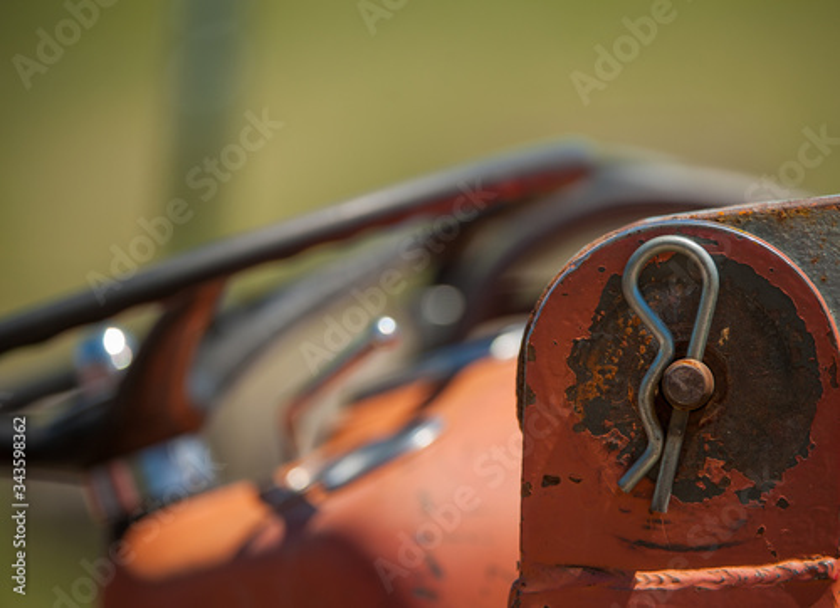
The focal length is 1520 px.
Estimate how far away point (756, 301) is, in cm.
41.8
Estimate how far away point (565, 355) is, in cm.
43.8
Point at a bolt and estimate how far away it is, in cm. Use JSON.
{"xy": [687, 383], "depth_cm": 41.5}
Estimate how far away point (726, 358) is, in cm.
42.1
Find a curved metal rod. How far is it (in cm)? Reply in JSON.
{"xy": [662, 340], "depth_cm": 41.8}
